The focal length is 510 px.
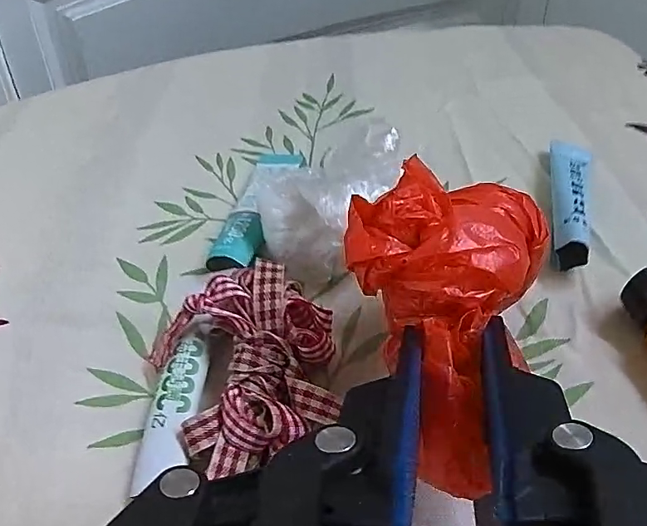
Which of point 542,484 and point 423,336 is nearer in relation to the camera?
point 542,484

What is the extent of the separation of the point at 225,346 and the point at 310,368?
31 millimetres

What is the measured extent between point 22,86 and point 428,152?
0.55 m

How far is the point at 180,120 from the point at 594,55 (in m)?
0.30

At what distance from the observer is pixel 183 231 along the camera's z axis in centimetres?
23.7

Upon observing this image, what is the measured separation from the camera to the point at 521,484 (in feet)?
0.23

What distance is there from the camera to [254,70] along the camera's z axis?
1.158ft

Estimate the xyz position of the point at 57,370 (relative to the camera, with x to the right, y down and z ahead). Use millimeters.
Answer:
(-113, 45, 189)

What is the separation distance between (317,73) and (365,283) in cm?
24.5

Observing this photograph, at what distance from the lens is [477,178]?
23.7 centimetres

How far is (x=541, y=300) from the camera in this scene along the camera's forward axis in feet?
0.59

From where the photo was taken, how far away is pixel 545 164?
238 mm

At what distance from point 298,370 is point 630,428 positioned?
11.0cm

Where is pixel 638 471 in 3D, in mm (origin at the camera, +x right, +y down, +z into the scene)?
(45, 33, 62)

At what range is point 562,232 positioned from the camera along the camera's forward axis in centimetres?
18.5

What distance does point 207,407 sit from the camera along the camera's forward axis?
0.17m

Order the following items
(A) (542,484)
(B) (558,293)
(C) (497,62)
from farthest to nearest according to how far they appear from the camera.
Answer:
1. (C) (497,62)
2. (B) (558,293)
3. (A) (542,484)

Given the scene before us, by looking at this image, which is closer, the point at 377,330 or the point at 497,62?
the point at 377,330

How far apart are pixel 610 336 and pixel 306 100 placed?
0.750ft

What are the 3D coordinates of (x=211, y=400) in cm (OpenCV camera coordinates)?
(-4.0, 4.6, 16.7)

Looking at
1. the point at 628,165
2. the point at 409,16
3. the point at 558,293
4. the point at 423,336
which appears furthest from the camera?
the point at 409,16

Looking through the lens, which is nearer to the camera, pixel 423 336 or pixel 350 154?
pixel 423 336

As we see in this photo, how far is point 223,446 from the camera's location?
5.70 inches
